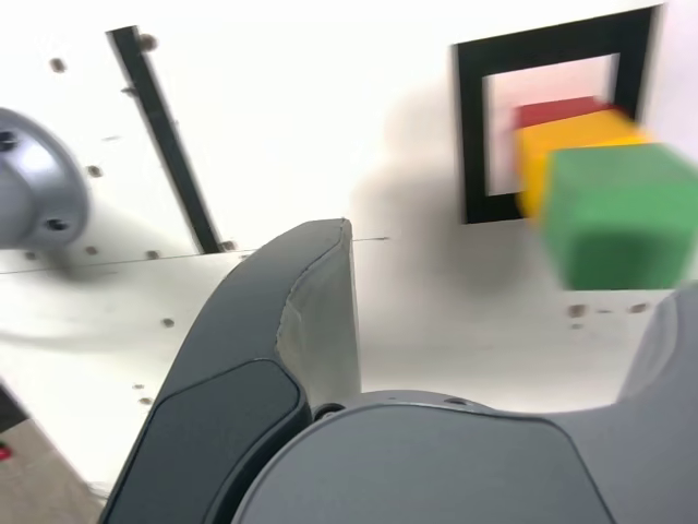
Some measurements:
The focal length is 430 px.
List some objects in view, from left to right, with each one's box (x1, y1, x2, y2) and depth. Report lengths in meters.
red block: [515, 97, 611, 129], 0.225 m
yellow block: [516, 109, 650, 219], 0.185 m
green block: [541, 144, 698, 290], 0.133 m

